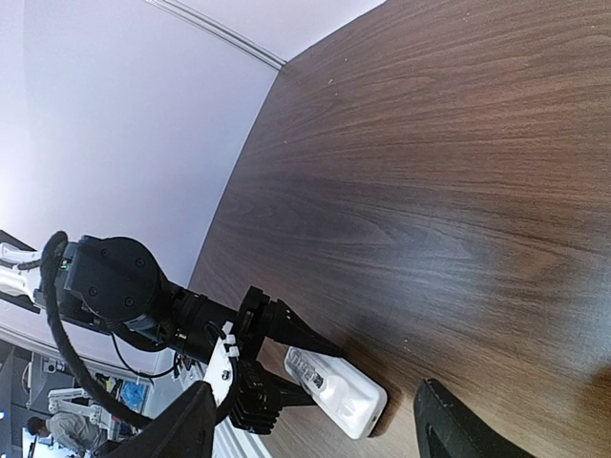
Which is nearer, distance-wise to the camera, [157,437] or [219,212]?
[157,437]

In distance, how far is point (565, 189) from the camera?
0.17m

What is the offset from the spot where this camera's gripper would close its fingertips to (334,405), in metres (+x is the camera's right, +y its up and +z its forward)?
(0.019, -0.093, 0.148)

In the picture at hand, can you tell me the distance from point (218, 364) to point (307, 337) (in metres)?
0.08

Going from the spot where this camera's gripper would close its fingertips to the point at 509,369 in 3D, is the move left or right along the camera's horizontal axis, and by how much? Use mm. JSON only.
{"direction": "right", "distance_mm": 122}

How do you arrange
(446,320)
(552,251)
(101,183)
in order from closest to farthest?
1. (552,251)
2. (446,320)
3. (101,183)

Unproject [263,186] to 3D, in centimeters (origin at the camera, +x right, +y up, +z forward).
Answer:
(-8.5, 7.5, 59.3)

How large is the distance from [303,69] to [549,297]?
0.69m

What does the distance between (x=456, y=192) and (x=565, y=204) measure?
0.09 meters

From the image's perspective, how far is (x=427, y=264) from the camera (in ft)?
0.81

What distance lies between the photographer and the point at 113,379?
112.0cm

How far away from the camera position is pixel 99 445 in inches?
91.16

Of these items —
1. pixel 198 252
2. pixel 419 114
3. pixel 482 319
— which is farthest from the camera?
pixel 198 252

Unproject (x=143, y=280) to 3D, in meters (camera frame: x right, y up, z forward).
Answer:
(-0.107, -0.034, 0.188)

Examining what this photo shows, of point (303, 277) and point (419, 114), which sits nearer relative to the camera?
point (419, 114)

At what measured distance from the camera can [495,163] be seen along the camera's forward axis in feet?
0.73

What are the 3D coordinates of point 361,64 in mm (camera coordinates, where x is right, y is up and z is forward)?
(81, 255, 461)

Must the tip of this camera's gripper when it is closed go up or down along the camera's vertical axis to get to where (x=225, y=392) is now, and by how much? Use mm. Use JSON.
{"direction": "down", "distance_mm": 43}

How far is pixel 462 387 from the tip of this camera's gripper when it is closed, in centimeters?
14.4

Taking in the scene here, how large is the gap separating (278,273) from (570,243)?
13.84 inches

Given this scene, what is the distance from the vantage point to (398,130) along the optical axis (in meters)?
0.34

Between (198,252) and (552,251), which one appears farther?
(198,252)

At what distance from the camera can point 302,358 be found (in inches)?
11.51

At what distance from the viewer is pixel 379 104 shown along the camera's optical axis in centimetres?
38.3

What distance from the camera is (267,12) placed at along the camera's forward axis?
682 mm

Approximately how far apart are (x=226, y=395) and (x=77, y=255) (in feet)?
0.44

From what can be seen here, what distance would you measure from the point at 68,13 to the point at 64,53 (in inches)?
5.09
